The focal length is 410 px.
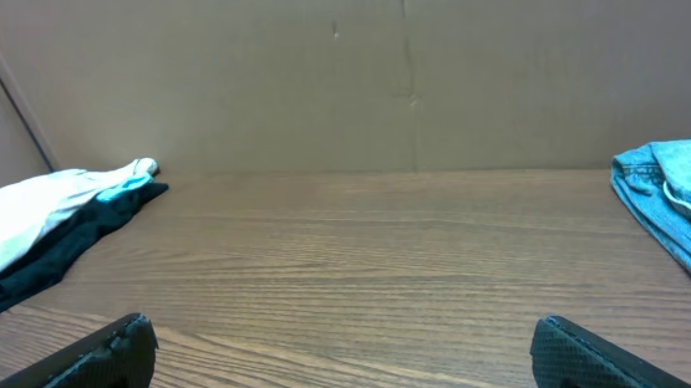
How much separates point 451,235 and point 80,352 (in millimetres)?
431

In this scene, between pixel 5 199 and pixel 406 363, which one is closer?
pixel 406 363

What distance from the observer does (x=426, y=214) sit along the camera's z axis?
1.698ft

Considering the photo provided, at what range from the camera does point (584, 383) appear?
7.7 cm

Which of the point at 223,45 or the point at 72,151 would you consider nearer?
the point at 223,45

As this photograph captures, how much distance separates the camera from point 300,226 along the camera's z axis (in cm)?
53.9

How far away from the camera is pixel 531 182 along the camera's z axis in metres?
0.555

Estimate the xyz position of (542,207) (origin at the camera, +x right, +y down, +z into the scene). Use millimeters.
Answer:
(241, 16, 494)

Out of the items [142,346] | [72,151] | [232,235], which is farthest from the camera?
[72,151]

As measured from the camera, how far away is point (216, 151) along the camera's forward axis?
29.59 inches

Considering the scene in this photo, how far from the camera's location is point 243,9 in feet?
1.959

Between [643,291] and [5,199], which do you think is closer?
[643,291]

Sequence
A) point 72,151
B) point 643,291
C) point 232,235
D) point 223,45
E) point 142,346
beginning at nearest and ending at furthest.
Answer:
point 142,346
point 643,291
point 232,235
point 223,45
point 72,151

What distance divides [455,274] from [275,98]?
412mm

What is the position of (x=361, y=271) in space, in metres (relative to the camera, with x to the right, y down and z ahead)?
(0.017, 0.083, 0.431)

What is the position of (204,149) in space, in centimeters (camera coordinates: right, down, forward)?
(-26.5, -8.4, 75.9)

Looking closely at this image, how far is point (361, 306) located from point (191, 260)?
240 mm

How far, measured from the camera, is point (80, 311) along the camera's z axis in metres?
0.439

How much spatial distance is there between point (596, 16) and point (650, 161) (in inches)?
7.15

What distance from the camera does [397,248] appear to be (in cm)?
46.0

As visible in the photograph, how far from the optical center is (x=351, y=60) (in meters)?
0.587

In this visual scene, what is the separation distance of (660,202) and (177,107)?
28.44 inches

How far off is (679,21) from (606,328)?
37.8cm
